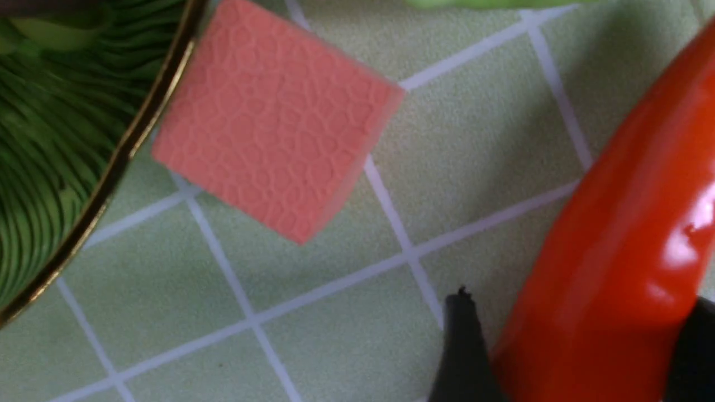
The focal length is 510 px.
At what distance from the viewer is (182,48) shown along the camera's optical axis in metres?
0.096

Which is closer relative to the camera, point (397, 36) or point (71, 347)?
point (397, 36)

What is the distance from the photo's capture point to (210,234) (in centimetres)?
14.3

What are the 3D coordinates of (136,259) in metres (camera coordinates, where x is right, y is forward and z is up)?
(-0.068, 0.148, -0.014)

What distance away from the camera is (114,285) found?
15.1 cm

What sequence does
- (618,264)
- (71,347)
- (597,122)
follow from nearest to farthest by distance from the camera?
(618,264) < (597,122) < (71,347)

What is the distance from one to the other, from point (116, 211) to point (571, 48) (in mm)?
129

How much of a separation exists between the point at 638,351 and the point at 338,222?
2.97 inches

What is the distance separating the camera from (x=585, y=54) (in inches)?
4.69

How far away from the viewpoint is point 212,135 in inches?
3.96

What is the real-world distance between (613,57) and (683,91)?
2.9 cm

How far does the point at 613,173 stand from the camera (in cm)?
9.9

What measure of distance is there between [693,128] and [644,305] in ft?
0.109

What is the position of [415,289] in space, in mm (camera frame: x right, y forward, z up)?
(13, 137, -22)

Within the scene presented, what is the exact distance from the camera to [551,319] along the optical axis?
0.330ft

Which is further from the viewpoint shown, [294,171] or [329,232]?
[329,232]

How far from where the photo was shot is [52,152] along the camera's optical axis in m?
0.138

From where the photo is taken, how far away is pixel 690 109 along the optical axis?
92 mm

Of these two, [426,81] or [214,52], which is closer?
[214,52]

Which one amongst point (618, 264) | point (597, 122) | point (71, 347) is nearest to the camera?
point (618, 264)

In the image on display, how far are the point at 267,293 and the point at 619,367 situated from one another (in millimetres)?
90

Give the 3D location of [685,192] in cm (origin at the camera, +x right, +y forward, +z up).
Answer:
(5.7, 9.2, 0.3)

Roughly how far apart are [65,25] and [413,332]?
0.389ft
